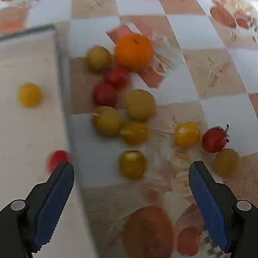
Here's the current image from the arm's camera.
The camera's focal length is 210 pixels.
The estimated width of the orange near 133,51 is 0.039 m.
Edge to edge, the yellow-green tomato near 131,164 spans 0.023 m.
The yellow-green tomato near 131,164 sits 0.156 m from the camera.
